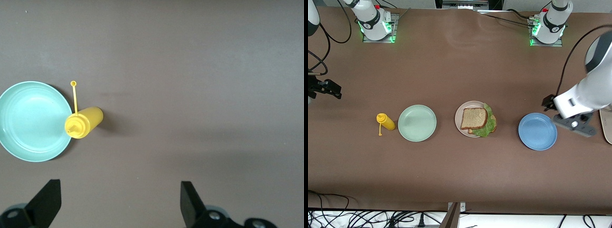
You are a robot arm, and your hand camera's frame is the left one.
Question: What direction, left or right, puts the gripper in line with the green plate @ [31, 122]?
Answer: left

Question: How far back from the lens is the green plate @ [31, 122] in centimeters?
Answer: 51.4 centimetres

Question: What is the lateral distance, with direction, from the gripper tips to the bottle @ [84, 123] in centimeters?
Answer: 7.9 centimetres to the left

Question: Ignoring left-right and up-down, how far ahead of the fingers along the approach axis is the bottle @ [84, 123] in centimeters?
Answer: 21.0 centimetres

